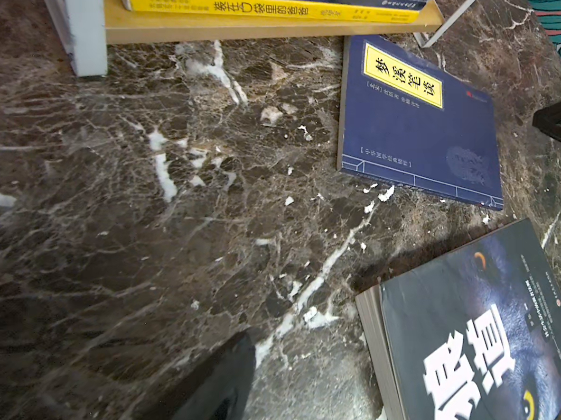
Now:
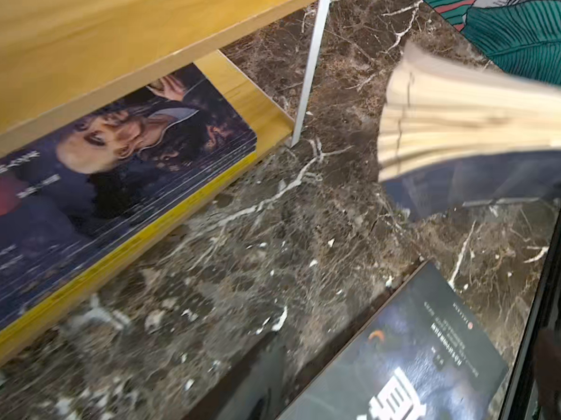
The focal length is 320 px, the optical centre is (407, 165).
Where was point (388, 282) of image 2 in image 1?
[485, 220]
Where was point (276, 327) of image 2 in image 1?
[382, 197]
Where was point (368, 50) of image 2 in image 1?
[490, 17]
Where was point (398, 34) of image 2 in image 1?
[514, 22]
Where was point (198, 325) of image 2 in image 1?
[311, 148]
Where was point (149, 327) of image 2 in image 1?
[264, 119]
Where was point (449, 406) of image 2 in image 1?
[535, 375]
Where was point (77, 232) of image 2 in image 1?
out of view
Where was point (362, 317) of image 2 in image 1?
[459, 238]
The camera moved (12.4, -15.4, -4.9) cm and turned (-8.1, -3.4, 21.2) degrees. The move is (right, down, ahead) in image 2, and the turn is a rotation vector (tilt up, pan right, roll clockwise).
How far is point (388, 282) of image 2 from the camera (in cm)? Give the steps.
Match in image 1: (485, 220)
Lens distortion: small, but non-square pixels can throw off triangulation
Depth by eye ≈ 36.7 cm
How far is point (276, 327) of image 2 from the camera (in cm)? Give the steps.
Match in image 1: (382, 197)
Lens distortion: small, but non-square pixels can throw off triangulation
Depth by eye ≈ 30.6 cm
